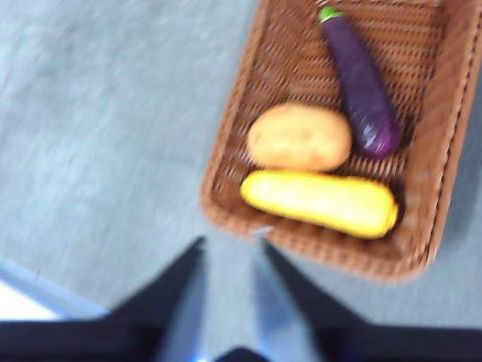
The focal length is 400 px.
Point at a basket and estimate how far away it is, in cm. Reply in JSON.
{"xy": [418, 7], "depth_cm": 38.4}
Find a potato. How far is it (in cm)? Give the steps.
Location: (296, 136)
Edge pixels: (248, 132), (351, 141)
Span in pixels = √((351 - 248)² + (141 - 132)²) = 103 px
Physical span ≈ 8.9 cm
Distance from the camera = focal length · physical span / span in pixels = 400 · 8.9 / 103 = 34.6 cm
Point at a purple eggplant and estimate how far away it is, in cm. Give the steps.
Location: (368, 108)
Edge pixels: (341, 87), (378, 74)
Span in pixels = √((378 - 341)² + (87 - 74)²) = 39 px
Physical span ≈ 3.2 cm
Distance from the camera = focal length · physical span / span in pixels = 400 · 3.2 / 39 = 32.8 cm
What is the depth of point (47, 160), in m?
0.524
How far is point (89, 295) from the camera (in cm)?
44.9
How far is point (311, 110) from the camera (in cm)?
33.7
